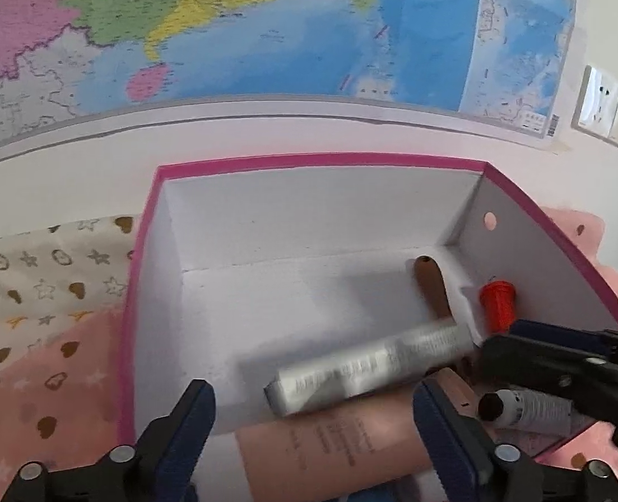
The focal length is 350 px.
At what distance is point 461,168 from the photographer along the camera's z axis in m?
0.292

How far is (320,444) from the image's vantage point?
5.51 inches

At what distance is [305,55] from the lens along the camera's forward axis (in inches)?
9.58

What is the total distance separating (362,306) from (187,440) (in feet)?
0.702

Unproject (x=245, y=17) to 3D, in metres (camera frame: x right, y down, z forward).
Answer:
(-0.048, -0.179, 0.215)

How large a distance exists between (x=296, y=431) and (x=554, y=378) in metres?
0.114

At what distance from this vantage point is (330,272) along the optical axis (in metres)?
0.308

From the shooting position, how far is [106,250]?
10.86 inches

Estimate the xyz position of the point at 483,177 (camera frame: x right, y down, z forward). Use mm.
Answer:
(168, -75, 300)

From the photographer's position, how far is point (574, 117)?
0.304m

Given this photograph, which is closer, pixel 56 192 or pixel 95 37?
pixel 95 37

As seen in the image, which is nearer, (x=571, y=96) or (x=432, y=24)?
(x=432, y=24)

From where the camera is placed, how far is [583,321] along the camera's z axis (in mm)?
195

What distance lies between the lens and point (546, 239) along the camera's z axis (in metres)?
0.234

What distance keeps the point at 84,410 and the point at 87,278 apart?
137 millimetres

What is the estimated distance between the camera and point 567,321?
0.696ft

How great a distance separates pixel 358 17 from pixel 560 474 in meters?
0.298

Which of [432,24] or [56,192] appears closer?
[432,24]

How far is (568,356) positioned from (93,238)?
13.30 inches

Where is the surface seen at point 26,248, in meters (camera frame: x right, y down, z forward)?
(-0.271, -0.013, 0.251)

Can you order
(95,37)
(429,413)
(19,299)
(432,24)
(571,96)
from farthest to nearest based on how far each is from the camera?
(571,96) → (19,299) → (432,24) → (95,37) → (429,413)

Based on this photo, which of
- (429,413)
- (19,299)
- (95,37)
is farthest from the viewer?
(19,299)

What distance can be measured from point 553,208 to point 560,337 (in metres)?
0.325
